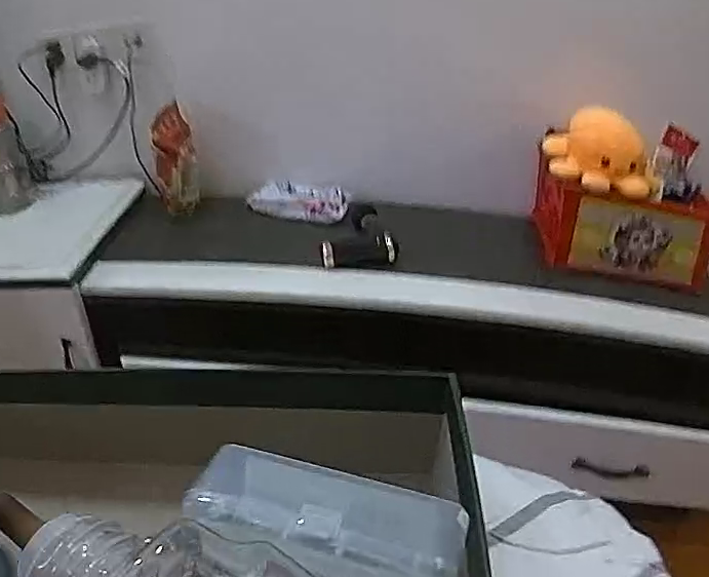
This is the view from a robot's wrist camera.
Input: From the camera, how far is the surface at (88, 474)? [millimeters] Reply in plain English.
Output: It's about 260 mm away.
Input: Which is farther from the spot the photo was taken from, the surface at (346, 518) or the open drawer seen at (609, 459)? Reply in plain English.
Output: The farther one is the open drawer seen at (609, 459).
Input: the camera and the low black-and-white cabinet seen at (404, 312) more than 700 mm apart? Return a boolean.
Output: true
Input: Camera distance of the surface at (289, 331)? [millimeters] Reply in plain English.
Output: 1032 mm or so.
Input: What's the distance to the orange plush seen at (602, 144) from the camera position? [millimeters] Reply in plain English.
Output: Maybe 1001 mm.
